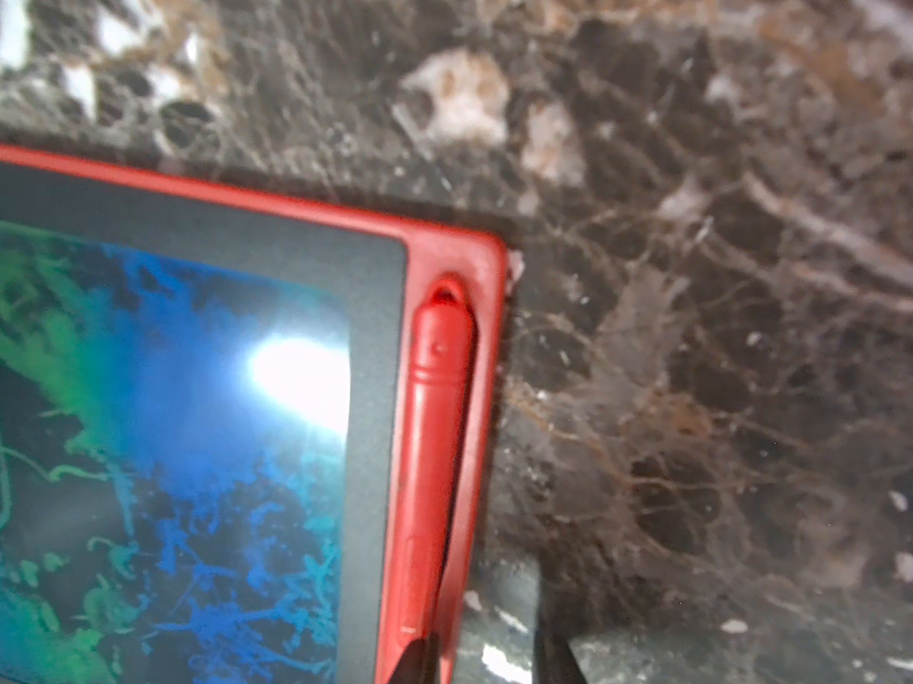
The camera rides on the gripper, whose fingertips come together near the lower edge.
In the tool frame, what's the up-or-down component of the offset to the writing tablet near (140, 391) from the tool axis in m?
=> 0.04 up
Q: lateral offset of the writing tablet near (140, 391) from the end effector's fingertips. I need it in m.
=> 0.07 left
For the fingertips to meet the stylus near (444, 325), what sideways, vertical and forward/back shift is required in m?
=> 0.01 left; 0.06 up; 0.01 forward
